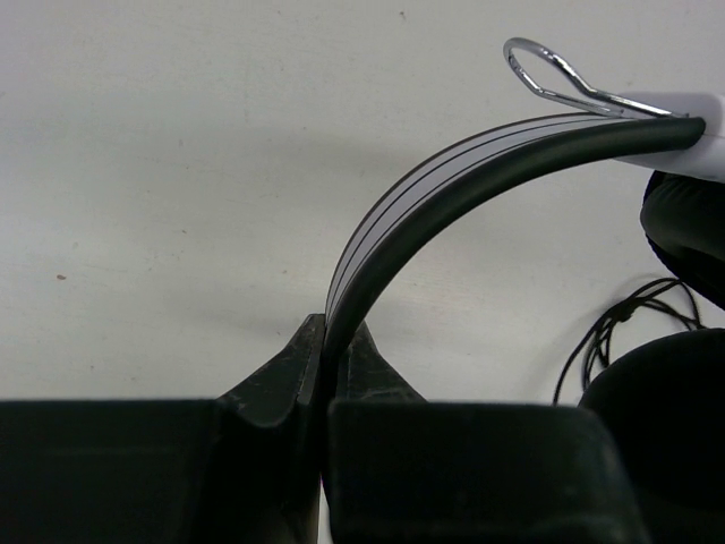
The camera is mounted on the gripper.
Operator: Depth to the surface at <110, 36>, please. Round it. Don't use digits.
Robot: Forty-one centimetres.
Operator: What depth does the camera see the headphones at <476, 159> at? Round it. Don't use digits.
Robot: Ten centimetres.
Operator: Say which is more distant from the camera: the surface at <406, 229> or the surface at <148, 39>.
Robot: The surface at <148, 39>.
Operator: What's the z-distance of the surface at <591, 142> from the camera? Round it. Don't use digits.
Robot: Nine centimetres.
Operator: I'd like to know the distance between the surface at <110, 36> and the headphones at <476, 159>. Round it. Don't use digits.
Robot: Forty-four centimetres.
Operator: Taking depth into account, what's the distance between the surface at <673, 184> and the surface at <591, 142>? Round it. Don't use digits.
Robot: Six centimetres.
